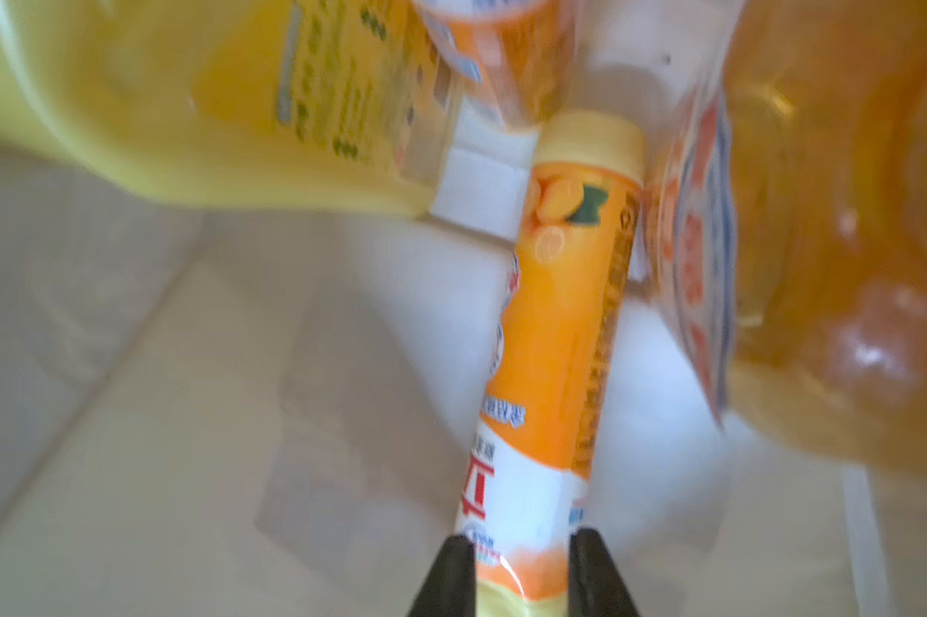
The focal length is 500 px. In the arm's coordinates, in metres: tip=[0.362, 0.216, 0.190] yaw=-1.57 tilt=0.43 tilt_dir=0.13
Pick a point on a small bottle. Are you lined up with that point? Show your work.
Small bottle: pixel (531, 456)
Spot straight below the gripper: (538, 400)
Error right in the picture ≈ -0.002 m
Error up in the picture ≈ -0.020 m
Picture right, in the arm's axes = (cos(yaw), sin(yaw)) = (cos(-1.57), sin(-1.57)) = (0.001, -1.000)
Picture up, in the arm's axes = (-sin(yaw), cos(yaw)) = (1.000, 0.001)
Move = error right * picture right + error up * picture up = -0.002 * (0.001, -1.000) + (-0.020) * (1.000, 0.001) = (-0.020, 0.002) m
New position = tip + move = (0.362, 0.216) + (-0.020, 0.002) = (0.342, 0.218) m
Length of the move = sqrt((-0.020)^2 + 0.002^2) = 0.02010 m
Lined up (within 0.02 m)? 0.02010 >= 0.02, so no
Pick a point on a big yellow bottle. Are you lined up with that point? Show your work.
Big yellow bottle: pixel (130, 5)
Spot straight below the gripper: (538, 400)
Error right in the picture ≈ -0.057 m
Error up in the picture ≈ 0.088 m
Picture right, in the arm's axes = (cos(yaw), sin(yaw)) = (cos(-1.57), sin(-1.57)) = (0.001, -1.000)
Picture up, in the arm's axes = (-sin(yaw), cos(yaw)) = (1.000, 0.001)
Move = error right * picture right + error up * picture up = -0.057 * (0.001, -1.000) + 0.088 * (1.000, 0.001) = (0.088, 0.057) m
New position = tip + move = (0.362, 0.216) + (0.088, 0.057) = (0.450, 0.273) m
Length of the move = sqrt(0.088^2 + 0.057^2) = 0.105 m
Lined up (within 0.02 m)? 0.105 >= 0.02, so no
